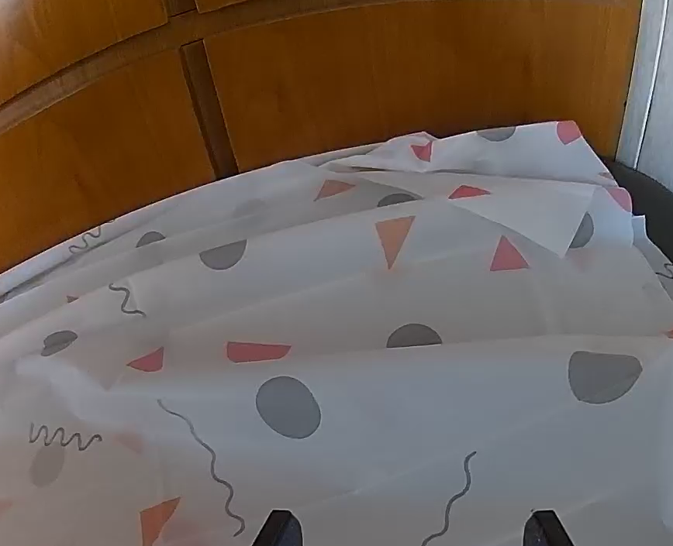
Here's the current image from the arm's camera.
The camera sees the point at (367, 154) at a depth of 36.7cm.
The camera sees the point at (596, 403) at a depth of 16.3cm.
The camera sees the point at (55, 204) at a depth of 36.4cm.
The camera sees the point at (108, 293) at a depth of 28.9cm.
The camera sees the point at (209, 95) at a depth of 35.0cm.
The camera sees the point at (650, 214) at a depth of 32.5cm.
